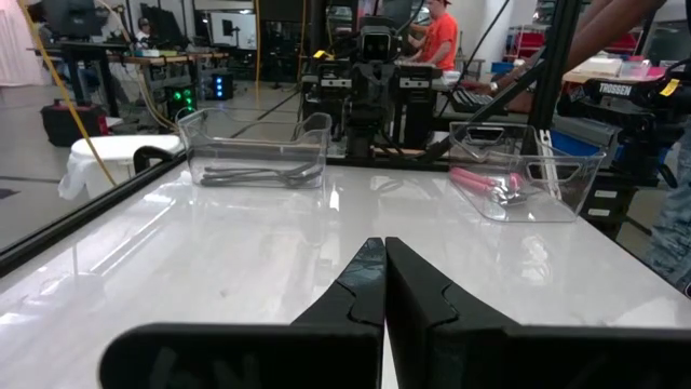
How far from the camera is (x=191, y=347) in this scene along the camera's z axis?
0.035 metres

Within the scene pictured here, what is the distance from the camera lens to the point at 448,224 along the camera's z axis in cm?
49.8

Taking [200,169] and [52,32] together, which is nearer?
[200,169]

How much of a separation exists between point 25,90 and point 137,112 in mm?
1868

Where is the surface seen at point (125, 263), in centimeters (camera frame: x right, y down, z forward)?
(-24.0, 7.0, 37.4)

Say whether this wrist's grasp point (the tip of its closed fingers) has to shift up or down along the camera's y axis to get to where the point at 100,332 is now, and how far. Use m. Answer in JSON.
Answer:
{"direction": "down", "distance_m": 0.092}

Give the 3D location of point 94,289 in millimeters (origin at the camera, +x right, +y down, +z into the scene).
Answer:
(-245, 88, 334)

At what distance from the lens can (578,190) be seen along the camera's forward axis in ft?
1.806

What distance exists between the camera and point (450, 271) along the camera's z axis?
39.2cm

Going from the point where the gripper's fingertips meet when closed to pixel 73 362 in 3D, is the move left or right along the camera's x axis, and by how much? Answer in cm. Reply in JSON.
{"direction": "left", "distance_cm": 21.6}

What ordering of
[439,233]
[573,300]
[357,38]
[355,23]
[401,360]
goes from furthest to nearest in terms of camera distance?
1. [355,23]
2. [357,38]
3. [439,233]
4. [573,300]
5. [401,360]

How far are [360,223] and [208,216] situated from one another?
209 millimetres

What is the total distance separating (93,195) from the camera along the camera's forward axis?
5.150 feet

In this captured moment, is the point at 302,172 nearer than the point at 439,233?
No

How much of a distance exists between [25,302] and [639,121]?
102.0cm

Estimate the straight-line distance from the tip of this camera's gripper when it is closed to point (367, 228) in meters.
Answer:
0.364

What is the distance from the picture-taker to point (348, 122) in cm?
73.6

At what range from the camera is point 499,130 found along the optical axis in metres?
0.727

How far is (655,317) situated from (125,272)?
53.1cm

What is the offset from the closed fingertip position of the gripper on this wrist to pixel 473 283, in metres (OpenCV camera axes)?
(0.124, 0.072, 0.263)

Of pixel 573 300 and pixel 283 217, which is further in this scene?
pixel 283 217

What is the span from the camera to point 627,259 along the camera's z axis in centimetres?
42.9

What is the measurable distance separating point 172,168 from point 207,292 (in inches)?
15.23

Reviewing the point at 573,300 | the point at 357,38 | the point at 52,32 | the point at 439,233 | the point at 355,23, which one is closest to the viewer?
the point at 573,300

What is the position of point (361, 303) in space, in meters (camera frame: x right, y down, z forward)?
(0.002, 0.020, 0.066)

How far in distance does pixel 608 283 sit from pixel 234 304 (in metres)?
0.399

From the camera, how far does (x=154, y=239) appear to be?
42.0 cm
